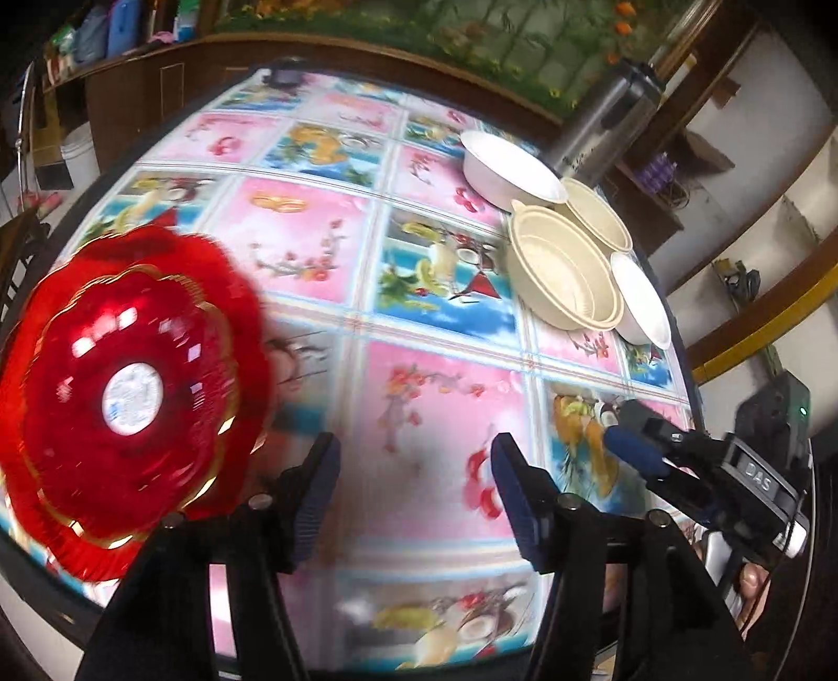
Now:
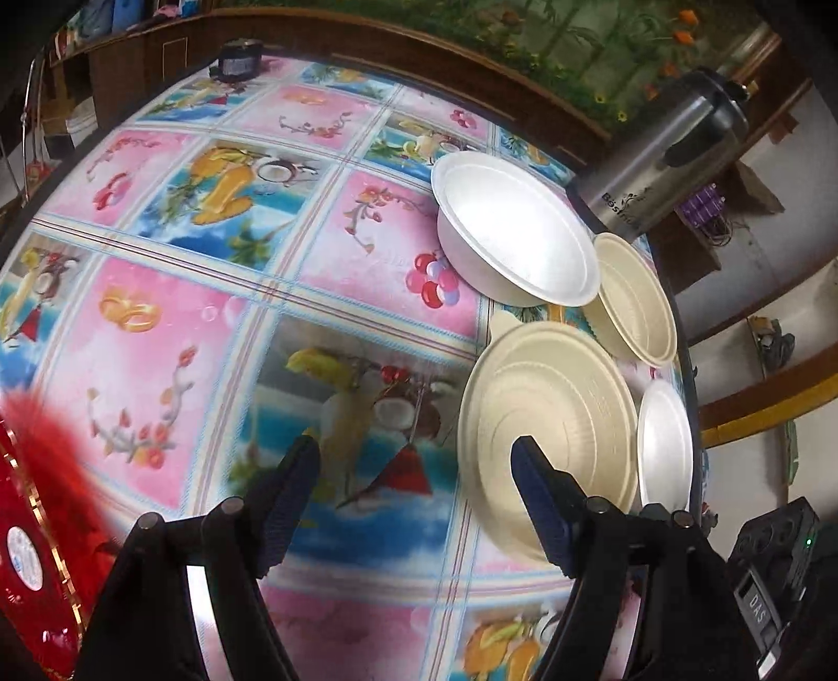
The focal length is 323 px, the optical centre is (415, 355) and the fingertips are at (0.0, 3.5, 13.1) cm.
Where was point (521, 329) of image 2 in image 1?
[526, 208]
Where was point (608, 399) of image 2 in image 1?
[590, 260]
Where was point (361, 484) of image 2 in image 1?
[460, 288]
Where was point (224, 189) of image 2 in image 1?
[324, 149]
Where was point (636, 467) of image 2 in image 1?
[619, 294]
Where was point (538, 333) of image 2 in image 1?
[535, 212]
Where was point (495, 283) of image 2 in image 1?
[506, 194]
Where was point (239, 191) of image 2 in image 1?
[335, 151]
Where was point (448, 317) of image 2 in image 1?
[482, 217]
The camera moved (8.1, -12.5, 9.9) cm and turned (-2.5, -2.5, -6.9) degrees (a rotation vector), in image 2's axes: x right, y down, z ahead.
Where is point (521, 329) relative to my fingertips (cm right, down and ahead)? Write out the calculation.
Same point in image 1: (526, 208)
Lens distortion: too large to triangulate
Depth by eye ~ 16.3 cm
Right of the camera ~ 5.6 cm
Down from the camera ~ -1.4 cm
Offset = (right, down, depth) - fingertips = (5.6, -1.4, 16.3) - (0.0, 3.5, 13.1) = (5.6, -4.9, 3.2) cm
If I closed now, would that point be between the fingertips? no
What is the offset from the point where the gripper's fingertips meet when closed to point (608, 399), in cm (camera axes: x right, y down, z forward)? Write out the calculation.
Same point in image 1: (590, 260)
Lens distortion: too large to triangulate
Depth by eye ~ 18.8 cm
Right of the camera ~ 13.0 cm
Down from the camera ~ 3.0 cm
Offset = (right, down, depth) - fingertips = (13.0, 3.0, 18.8) - (0.0, 3.5, 13.1) = (13.0, -0.5, 5.7) cm
If I closed now, would that point be between the fingertips? no
